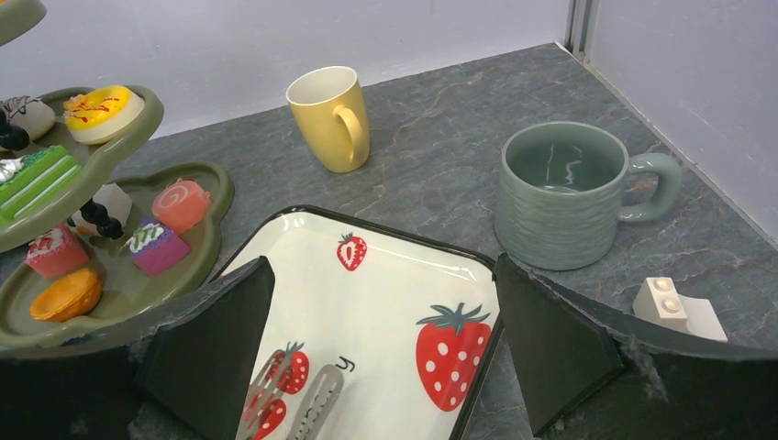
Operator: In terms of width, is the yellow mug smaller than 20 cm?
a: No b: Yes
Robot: b
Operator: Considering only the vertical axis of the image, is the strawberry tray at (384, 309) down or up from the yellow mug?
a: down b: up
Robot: a
